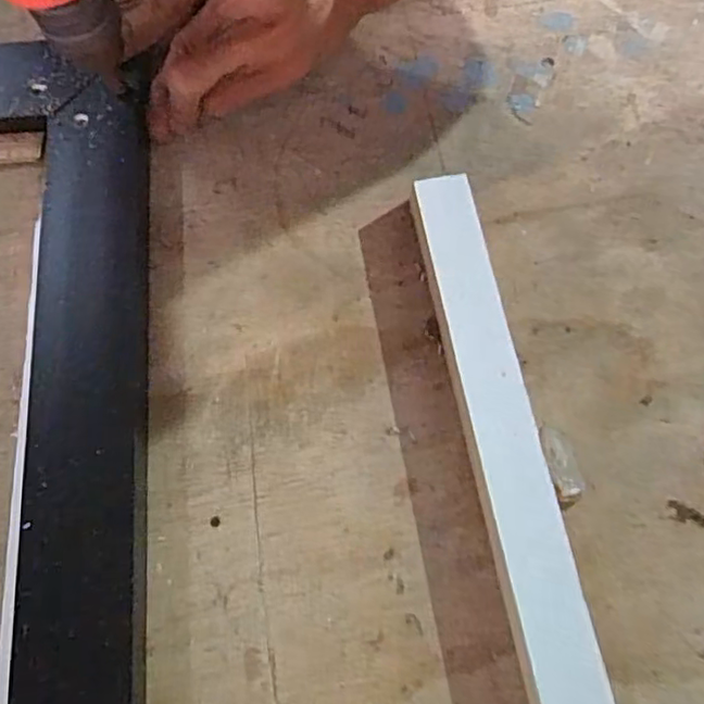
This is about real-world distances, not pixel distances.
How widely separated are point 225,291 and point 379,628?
6.09 inches

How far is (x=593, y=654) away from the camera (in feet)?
0.860

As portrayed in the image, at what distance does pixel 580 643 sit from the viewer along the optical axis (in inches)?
10.32

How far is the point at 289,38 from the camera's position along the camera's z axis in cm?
28.5

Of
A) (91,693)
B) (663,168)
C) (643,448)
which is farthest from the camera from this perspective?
(663,168)

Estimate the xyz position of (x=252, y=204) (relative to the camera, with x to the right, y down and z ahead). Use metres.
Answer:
(-0.049, -0.073, 0.322)

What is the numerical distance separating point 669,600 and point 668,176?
18.9 centimetres

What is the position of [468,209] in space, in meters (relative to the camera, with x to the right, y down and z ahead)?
(0.052, -0.066, 0.306)

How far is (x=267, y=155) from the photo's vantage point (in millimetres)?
330

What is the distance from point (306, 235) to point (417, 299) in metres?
0.061

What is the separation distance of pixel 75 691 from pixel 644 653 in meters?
0.215

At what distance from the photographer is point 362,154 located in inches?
13.08

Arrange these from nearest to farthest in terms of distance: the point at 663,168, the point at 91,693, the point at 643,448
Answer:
the point at 91,693 < the point at 643,448 < the point at 663,168

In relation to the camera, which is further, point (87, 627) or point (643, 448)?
point (643, 448)

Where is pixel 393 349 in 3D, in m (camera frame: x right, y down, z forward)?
(0.018, -0.003, 0.308)

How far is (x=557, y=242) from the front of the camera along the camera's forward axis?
0.323 m

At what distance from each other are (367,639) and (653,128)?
272 millimetres

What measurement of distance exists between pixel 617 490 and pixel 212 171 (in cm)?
23.2

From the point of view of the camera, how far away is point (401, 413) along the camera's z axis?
0.301 m

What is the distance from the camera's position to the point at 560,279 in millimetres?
319

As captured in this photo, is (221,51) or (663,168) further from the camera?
(663,168)

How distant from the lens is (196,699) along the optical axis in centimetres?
27.1
